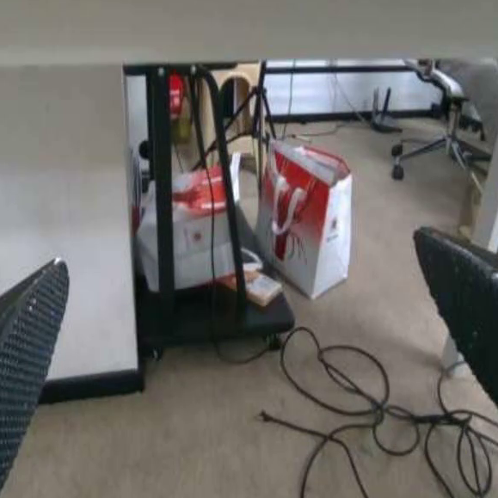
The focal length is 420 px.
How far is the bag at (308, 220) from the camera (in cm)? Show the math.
Real span ~ 30.4 cm
Edge pixels: (258, 214), (350, 226)
Apparent span = sqrt((350 - 258)**2 + (226 - 214)**2) = 93 px
Distance = focal length * real span / apparent span = 420 * 30.4 / 93 = 137.3 cm
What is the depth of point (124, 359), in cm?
97.6
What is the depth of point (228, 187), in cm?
103.6
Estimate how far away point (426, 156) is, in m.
2.468
